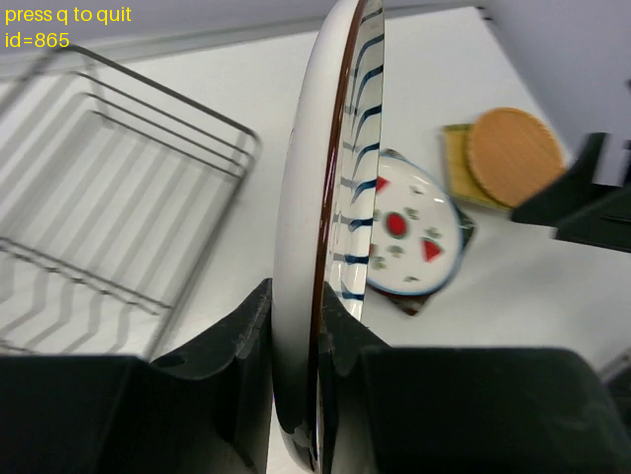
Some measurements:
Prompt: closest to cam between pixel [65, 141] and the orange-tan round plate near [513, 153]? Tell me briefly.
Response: Pixel [65, 141] is in front.

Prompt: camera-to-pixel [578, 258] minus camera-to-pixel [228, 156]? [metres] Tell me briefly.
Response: Close to 0.104 m.

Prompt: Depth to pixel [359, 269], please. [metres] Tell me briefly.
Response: Roughly 0.263 m from the viewpoint.

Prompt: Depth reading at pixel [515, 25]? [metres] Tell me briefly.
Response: 0.776 m or so.

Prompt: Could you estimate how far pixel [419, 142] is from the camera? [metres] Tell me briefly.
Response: I'd estimate 0.640 m.

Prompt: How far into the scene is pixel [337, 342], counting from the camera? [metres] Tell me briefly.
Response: That's 0.085 m.

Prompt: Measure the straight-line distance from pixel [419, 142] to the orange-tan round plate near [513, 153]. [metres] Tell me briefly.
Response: Looks like 0.157 m.

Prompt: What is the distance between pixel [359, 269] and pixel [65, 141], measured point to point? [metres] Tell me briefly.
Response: That's roughly 0.443 m.

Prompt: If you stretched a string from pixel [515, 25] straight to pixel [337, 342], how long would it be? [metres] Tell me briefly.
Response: roughly 0.929 m

